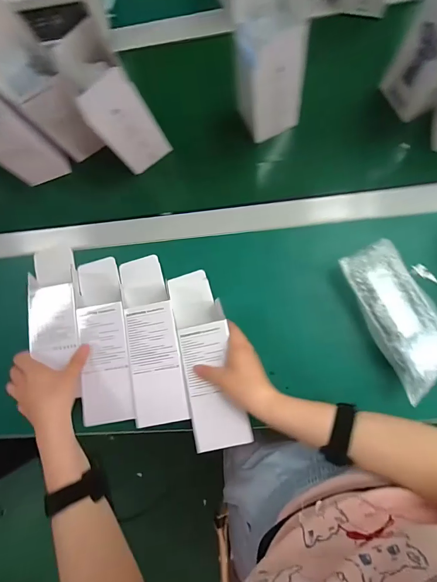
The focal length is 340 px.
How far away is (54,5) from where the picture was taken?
0.511m

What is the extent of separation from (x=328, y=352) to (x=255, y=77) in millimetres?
420

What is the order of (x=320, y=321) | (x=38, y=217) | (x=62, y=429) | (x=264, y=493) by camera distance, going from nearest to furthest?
(x=62, y=429) → (x=264, y=493) → (x=320, y=321) → (x=38, y=217)

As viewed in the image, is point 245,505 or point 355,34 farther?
point 355,34

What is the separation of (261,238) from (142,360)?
0.288 m

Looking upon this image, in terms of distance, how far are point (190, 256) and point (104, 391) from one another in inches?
9.89

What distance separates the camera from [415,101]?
1.608 ft

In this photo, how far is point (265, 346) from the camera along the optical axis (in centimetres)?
60.0

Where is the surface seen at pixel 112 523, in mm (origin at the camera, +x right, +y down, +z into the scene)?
(-114, 251, 370)

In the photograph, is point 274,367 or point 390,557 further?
point 274,367

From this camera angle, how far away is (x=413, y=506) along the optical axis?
1.030 feet

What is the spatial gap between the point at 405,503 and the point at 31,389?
16.46 inches

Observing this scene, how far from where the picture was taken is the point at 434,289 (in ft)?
1.626

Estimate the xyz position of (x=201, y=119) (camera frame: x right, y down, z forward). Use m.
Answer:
(-0.039, -0.388, 0.777)

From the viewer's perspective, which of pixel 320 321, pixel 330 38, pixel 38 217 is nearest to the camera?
pixel 320 321

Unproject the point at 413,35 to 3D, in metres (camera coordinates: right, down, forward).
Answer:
(0.248, -0.325, 0.436)

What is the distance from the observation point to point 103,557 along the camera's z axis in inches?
13.20

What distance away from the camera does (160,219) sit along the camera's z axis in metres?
0.827

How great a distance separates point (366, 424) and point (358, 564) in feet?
0.497

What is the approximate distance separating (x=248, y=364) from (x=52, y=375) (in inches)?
9.77

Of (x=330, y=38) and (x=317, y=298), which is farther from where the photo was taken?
(x=330, y=38)

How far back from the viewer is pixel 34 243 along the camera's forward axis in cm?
92.0

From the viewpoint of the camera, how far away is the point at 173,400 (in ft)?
1.501
